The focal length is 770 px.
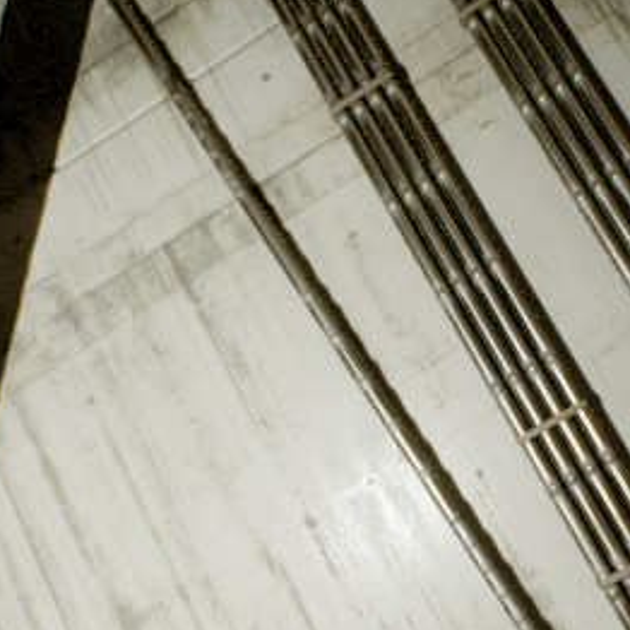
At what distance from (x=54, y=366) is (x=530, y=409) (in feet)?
9.79

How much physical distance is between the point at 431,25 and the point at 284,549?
317 centimetres

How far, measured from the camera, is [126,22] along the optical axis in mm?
5126

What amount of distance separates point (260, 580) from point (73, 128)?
10.0ft

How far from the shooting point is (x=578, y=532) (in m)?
3.76

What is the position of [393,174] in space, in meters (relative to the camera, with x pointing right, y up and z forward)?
(0.47, 0.79, 4.36)

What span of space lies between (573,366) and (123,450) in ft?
8.98

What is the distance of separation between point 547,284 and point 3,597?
3788 millimetres

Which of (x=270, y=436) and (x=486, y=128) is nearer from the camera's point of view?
(x=486, y=128)

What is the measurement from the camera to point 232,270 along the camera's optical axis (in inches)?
190

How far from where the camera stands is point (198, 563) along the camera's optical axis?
4.70 metres

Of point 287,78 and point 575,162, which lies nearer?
point 575,162

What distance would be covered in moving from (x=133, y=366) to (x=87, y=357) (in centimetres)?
32

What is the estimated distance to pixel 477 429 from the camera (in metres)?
4.16

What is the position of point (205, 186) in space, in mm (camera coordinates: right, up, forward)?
(-612, 781, 4962)

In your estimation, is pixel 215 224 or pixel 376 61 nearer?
pixel 376 61

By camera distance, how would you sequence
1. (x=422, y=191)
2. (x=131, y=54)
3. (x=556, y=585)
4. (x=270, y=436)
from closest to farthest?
(x=556, y=585)
(x=422, y=191)
(x=270, y=436)
(x=131, y=54)

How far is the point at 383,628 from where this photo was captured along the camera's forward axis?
4.24 metres

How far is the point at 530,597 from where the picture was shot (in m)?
3.95

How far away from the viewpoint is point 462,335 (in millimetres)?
4106

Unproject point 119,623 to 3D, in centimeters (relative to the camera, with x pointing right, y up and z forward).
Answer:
(-109, -182, 484)

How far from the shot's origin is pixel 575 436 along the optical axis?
150 inches

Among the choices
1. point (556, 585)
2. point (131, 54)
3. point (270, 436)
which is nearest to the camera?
point (556, 585)
